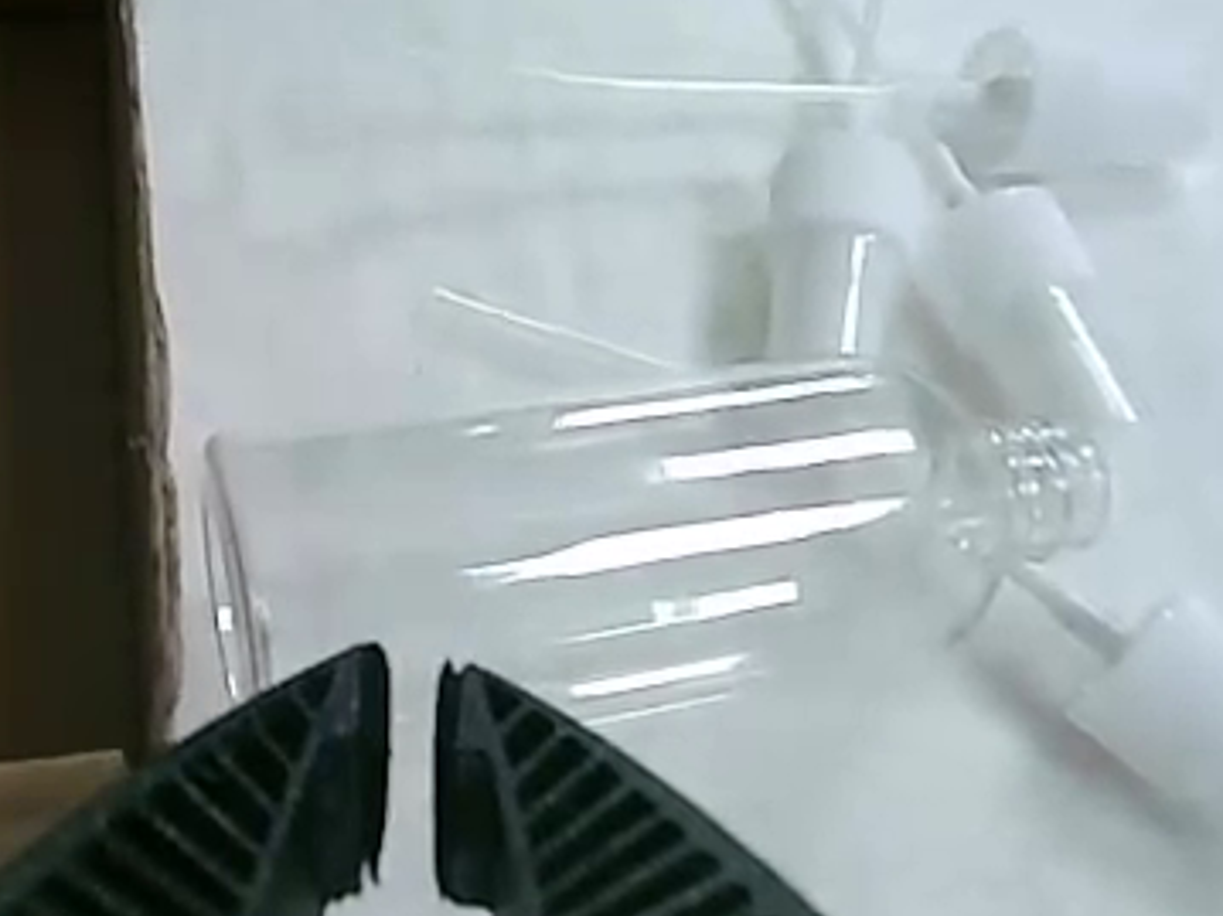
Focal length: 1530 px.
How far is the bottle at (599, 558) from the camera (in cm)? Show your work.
Actual span ≈ 13.0 cm
Opposite edges: (215, 604), (1108, 498)
Span in the image = √((1108 - 215)² + (604 - 498)²) = 899 px
Distance from the camera = focal length × actual span / span in the image = 1530 × 13.0 / 899 = 22.1 cm
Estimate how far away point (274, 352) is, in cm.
22.2
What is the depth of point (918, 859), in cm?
19.8
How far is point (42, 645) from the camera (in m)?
0.195
